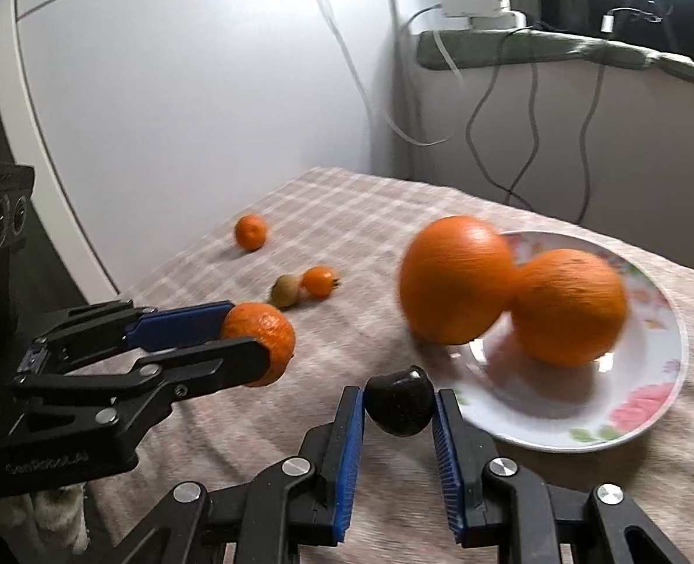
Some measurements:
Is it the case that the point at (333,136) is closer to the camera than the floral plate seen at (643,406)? Nope
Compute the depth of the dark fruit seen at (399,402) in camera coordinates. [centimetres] About 11.2 cm
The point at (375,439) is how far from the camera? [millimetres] About 179 mm
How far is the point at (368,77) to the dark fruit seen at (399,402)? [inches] About 25.1 in
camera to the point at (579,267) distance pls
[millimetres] About 162 mm
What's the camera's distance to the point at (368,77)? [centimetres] About 59.1 cm
